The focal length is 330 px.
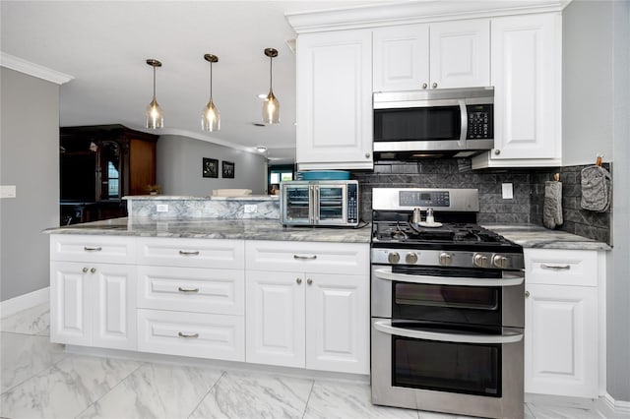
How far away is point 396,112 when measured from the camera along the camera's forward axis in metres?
2.10

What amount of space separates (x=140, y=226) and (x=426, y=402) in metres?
2.14

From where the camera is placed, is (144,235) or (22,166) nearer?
(144,235)

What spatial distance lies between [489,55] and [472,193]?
0.89 meters

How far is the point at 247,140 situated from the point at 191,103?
3253mm

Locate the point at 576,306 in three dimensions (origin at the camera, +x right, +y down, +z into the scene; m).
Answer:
(1.32, 0.49, 1.65)

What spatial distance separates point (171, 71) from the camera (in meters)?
3.27

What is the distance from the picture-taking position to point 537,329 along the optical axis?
168cm

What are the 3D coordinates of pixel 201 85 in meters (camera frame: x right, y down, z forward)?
(-1.29, -1.41, 3.73)

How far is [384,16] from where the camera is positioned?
2.08 metres

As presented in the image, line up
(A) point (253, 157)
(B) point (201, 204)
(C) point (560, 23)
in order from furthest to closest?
(A) point (253, 157), (B) point (201, 204), (C) point (560, 23)

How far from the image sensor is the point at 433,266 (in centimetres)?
167

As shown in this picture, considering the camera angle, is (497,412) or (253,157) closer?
(497,412)

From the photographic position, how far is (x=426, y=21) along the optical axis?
6.80ft

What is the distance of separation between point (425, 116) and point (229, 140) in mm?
6485

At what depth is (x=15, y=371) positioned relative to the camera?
2.07 metres

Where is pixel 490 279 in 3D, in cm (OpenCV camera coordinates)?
(86, 34, 161)

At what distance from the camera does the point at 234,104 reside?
461 cm

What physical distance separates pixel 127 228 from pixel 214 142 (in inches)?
229

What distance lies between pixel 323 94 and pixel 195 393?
6.51 feet

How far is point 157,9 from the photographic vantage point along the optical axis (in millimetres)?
2176

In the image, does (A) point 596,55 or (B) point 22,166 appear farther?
(B) point 22,166

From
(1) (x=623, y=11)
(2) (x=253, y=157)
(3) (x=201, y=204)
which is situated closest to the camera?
(1) (x=623, y=11)
